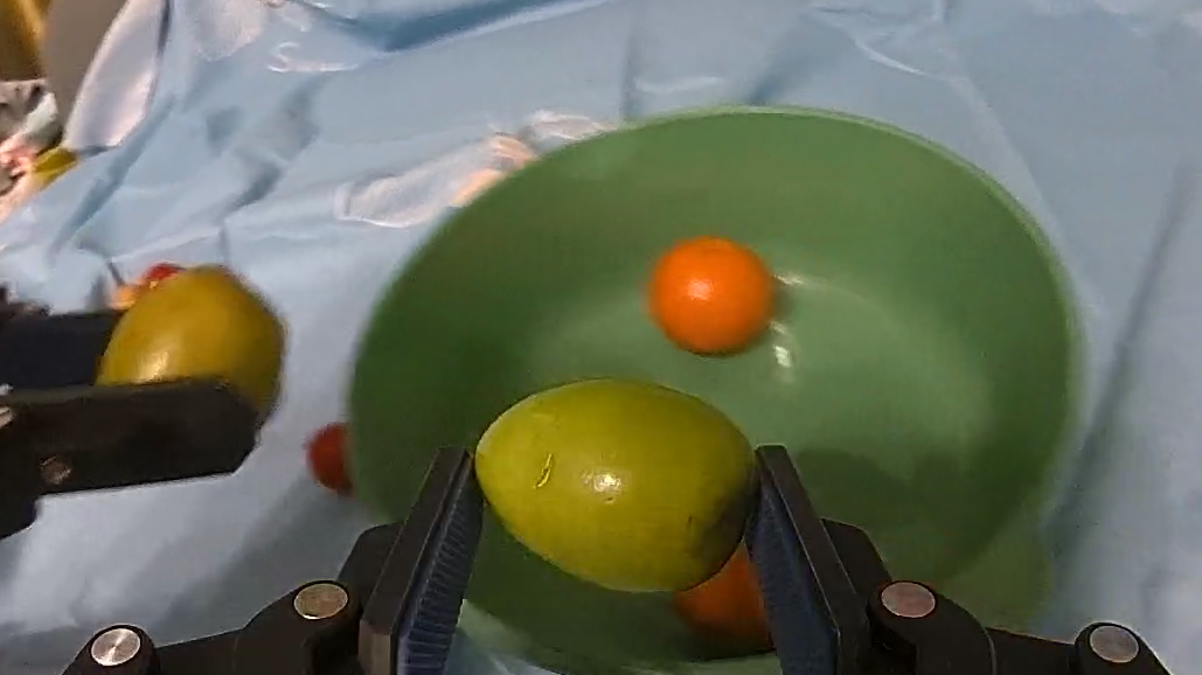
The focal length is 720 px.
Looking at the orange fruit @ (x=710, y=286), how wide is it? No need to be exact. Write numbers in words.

Five centimetres

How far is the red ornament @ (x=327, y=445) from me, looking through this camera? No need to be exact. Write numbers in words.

Twenty-six centimetres

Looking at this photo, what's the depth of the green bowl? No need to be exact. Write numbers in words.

Twenty-five centimetres

